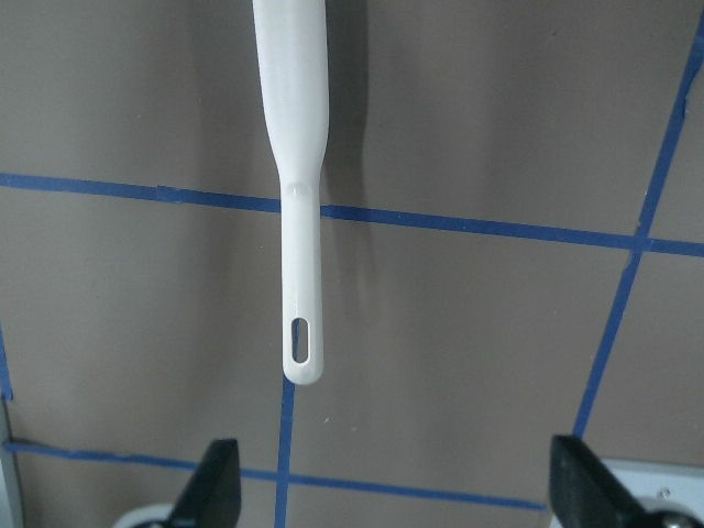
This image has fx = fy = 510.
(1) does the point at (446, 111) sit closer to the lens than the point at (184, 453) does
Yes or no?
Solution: Yes.
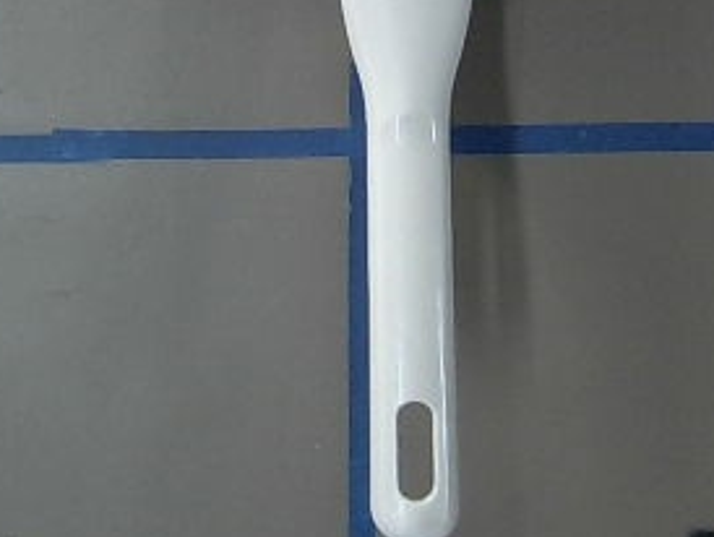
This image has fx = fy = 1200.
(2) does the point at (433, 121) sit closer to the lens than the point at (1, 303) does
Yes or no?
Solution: Yes.
